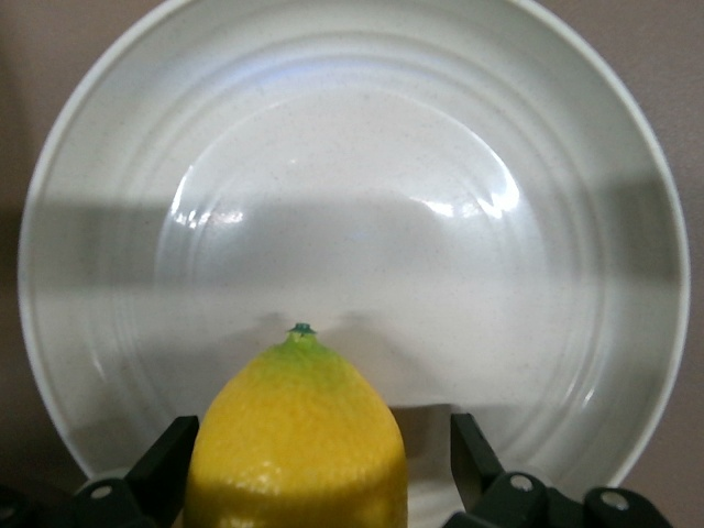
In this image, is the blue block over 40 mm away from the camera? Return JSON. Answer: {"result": null}
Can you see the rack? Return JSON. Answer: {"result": false}
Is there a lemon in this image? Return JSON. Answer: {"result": true}
